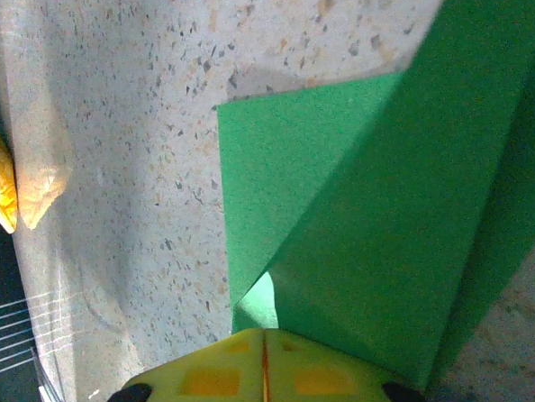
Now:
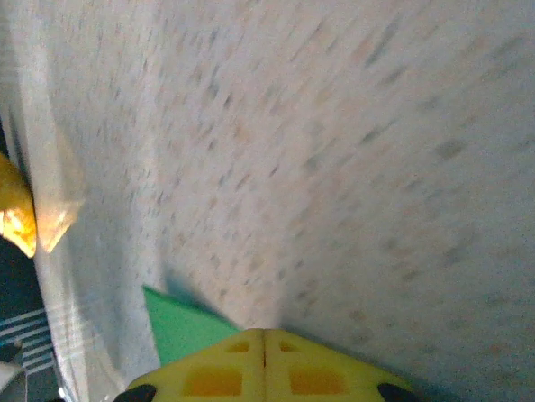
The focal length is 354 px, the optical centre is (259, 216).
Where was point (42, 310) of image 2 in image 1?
[23, 300]
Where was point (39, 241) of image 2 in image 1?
[20, 216]
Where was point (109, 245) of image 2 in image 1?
[113, 177]
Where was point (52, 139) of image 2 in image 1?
[39, 69]
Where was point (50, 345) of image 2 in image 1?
[31, 339]
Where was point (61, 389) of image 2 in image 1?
[42, 387]
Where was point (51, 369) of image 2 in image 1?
[32, 364]
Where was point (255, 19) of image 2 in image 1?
out of view
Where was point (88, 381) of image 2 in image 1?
[76, 370]
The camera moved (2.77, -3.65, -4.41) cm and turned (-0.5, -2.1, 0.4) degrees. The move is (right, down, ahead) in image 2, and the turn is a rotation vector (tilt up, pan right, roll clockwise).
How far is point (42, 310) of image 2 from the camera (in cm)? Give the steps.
In image 1: (23, 300)
Lens distortion: small
Without the rotation = (23, 300) rotated by (0.5, 2.1, -0.4) degrees = (42, 296)
Parallax in y = 296 - 310 = -14 px
Pixels from centre = 296 - 216 = 80 px
Depth = (focal length * move down - pixels from centre * move ahead) / parallax = (354 * (-3.65) - 80 * (-4.41)) / (-14) = (-1292.1 - (-352.8)) / (-14) = -939.3 / (-14) = 67.1 cm
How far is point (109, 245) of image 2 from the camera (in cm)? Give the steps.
In image 1: (113, 177)
Lens distortion: small
Without the rotation = (113, 177) rotated by (0.5, 2.1, -0.4) degrees = (128, 175)
Parallax in y = 175 - 245 = -70 px
Pixels from centre = 175 - 216 = -41 px
Depth = (focal length * move down - pixels from centre * move ahead) / parallax = (354 * (-3.65) - (-41) * (-4.41)) / (-70) = (-1292.1 - 180.81) / (-70) = -1472.91 / (-70) = 21.0 cm
